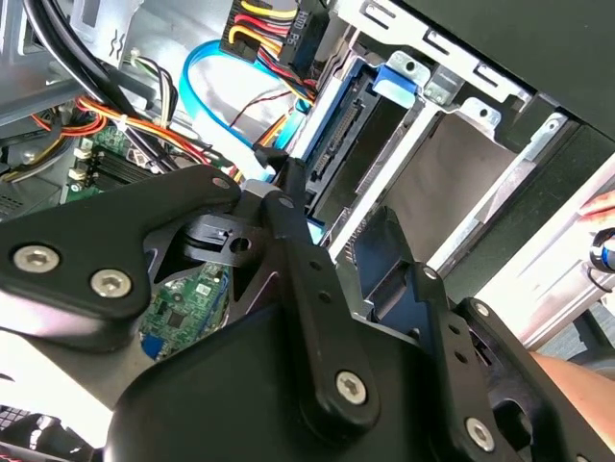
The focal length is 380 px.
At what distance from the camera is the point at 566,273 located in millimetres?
380

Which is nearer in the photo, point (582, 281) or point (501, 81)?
point (501, 81)

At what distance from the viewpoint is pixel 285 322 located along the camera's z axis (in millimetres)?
79

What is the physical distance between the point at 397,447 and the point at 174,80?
30.5 cm

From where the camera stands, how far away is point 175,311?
1.305 feet

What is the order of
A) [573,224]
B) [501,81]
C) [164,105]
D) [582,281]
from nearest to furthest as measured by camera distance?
[501,81], [164,105], [573,224], [582,281]

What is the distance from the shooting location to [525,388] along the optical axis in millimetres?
97

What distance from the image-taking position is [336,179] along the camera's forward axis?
6.84 inches

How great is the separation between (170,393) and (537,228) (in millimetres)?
157

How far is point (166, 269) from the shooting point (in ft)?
0.34

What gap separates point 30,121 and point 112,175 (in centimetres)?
7.1

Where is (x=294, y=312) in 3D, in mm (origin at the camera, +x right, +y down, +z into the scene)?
(-2, 17, 78)

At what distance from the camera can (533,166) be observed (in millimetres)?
150

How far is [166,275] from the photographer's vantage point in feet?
0.34

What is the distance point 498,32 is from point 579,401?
1.204ft

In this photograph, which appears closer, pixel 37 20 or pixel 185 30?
pixel 37 20

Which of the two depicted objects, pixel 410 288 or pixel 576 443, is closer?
pixel 576 443

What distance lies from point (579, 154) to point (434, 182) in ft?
0.38

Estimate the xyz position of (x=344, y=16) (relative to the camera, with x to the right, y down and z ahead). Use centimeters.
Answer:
(1.3, -7.1, 12.7)

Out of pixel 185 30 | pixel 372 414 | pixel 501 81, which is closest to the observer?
pixel 372 414

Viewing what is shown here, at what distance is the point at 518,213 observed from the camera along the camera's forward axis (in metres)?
0.15

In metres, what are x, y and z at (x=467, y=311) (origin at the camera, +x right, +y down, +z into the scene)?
(0.050, 0.026, 0.119)

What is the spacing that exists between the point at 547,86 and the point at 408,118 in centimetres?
5.0
